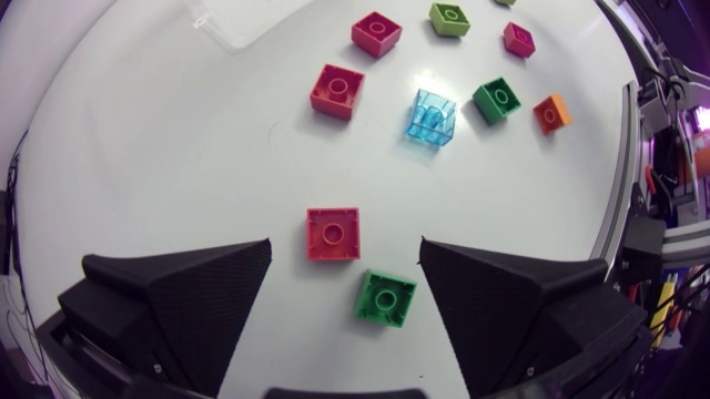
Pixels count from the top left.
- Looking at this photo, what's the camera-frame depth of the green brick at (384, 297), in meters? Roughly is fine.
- 0.15 meters
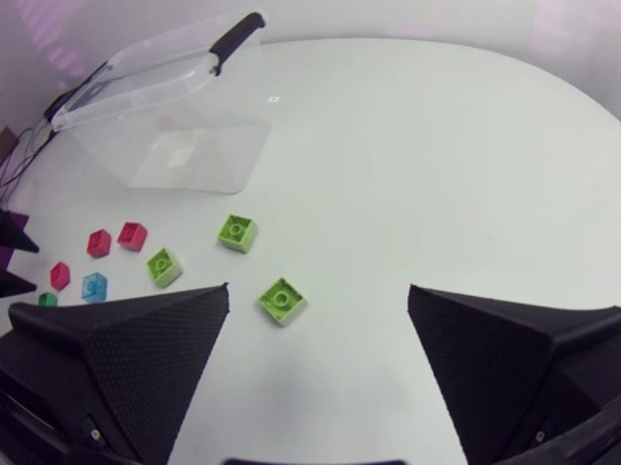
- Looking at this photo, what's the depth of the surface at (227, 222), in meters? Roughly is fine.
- 0.31 meters
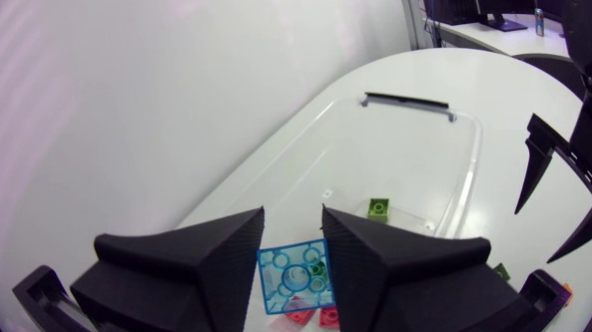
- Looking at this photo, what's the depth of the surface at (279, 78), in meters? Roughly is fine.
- 0.60 meters
